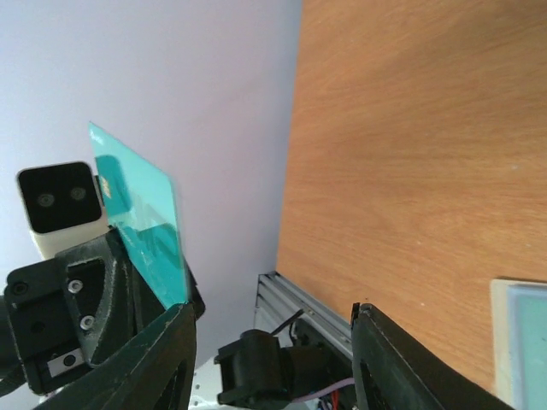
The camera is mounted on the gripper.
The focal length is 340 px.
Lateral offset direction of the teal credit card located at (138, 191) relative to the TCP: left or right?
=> Left.
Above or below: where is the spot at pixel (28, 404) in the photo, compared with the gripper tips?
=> Below.
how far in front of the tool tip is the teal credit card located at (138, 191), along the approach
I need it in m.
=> About 0.027 meters.
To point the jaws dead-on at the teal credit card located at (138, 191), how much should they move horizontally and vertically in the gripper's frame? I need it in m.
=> 0.044 meters to the left, 0.028 meters up.
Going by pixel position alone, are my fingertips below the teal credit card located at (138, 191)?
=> Yes.
